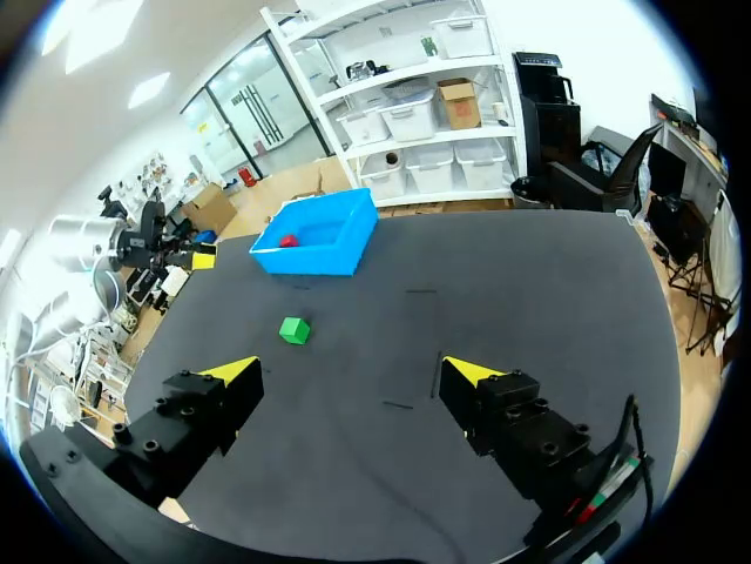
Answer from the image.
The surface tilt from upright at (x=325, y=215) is 6°.
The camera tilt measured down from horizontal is 46°.
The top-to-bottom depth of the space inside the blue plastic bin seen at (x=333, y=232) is 6.8 cm.
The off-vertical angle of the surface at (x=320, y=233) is 87°.
